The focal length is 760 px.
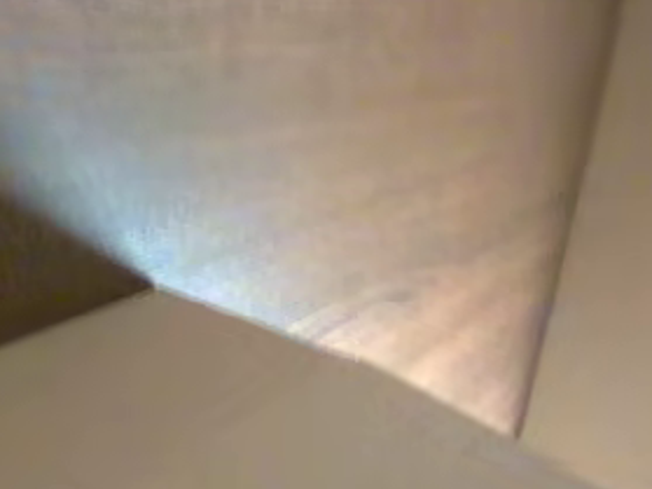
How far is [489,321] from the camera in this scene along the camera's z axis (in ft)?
2.44

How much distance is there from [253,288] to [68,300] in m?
0.12

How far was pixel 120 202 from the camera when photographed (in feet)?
0.97

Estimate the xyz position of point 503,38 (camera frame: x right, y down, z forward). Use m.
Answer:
(0.127, -0.150, 0.594)

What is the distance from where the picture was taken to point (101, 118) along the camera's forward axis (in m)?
0.28

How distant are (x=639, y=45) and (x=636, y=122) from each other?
78 mm

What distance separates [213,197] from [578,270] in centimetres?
66.9

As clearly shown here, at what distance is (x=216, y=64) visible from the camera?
32.6 centimetres

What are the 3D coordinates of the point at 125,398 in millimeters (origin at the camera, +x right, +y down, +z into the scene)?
(-65, 49, 235)

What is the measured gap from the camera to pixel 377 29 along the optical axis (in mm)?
435

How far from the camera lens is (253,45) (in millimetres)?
345

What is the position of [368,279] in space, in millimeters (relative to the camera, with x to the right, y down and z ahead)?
(25, 23, 501)

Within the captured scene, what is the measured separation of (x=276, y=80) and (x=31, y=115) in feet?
0.47

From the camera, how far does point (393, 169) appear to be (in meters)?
0.49

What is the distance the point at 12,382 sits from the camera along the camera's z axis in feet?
0.77

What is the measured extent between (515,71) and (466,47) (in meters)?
0.10

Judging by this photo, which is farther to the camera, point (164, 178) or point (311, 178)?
point (311, 178)

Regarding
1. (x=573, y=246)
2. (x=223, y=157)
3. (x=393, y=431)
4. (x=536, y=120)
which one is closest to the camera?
(x=393, y=431)

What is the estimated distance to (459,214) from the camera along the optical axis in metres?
0.61

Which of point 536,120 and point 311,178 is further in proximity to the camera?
point 536,120

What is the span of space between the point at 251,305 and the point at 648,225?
613mm

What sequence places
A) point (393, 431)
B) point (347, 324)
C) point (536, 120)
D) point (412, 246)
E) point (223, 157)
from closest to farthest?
1. point (393, 431)
2. point (223, 157)
3. point (347, 324)
4. point (412, 246)
5. point (536, 120)

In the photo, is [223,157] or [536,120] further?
[536,120]
